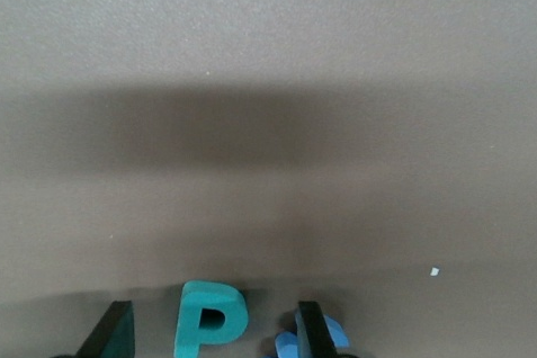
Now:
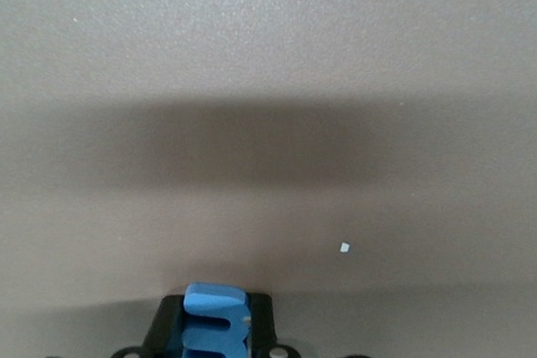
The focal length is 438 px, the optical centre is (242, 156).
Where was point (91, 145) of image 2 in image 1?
[216, 186]
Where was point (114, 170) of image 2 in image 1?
[235, 208]
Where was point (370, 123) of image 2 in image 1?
[465, 163]
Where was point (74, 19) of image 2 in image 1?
[208, 72]
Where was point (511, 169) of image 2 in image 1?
out of view
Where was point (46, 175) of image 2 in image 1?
[172, 213]
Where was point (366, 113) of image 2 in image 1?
[462, 155]
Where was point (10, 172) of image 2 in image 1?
[137, 212]
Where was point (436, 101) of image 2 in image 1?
[522, 145]
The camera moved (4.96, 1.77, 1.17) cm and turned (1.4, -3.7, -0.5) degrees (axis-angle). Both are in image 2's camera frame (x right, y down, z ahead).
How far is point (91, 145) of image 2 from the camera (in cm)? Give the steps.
Match in image 1: (216, 186)
Lens distortion: small
Without the rotation = (216, 186) rotated by (-1.4, 3.7, 0.5) degrees = (244, 197)
Parallax in x = 244 - 91 = 153 px
Pixels from centre = 244 - 242 = 2 px
Depth = (focal length * move right - pixels from centre * move ahead) / parallax = (438 * 4.96 - 2 * 1.17) / 153 = (2172.48 - 2.34) / 153 = 2170.14 / 153 = 14.2 cm
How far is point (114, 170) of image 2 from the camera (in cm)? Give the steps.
Match in image 1: (235, 208)
Lens distortion: small
Without the rotation = (235, 208) rotated by (-1.4, 3.7, 0.5) degrees = (263, 219)
Parallax in x = 263 - 114 = 149 px
Pixels from centre = 263 - 242 = 21 px
Depth = (focal length * move right - pixels from centre * move ahead) / parallax = (438 * 4.96 - 21 * 1.17) / 149 = (2172.48 - 24.57) / 149 = 2147.91 / 149 = 14.4 cm
